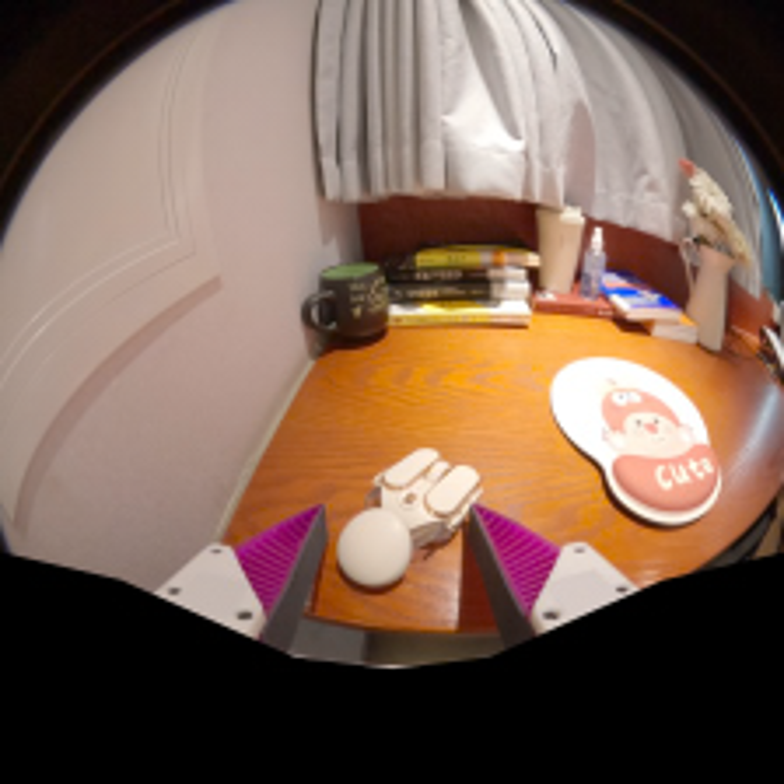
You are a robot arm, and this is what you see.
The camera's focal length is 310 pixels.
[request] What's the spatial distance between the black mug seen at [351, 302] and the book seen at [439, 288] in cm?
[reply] 14.9 cm
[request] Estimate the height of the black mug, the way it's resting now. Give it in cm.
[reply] It stands 9.9 cm high.
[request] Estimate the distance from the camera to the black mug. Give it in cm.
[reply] Approximately 36.6 cm.
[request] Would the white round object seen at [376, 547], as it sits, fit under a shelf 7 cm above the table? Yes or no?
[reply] Yes.
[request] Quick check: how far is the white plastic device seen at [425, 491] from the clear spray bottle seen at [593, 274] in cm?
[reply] Estimated: 47.8 cm.
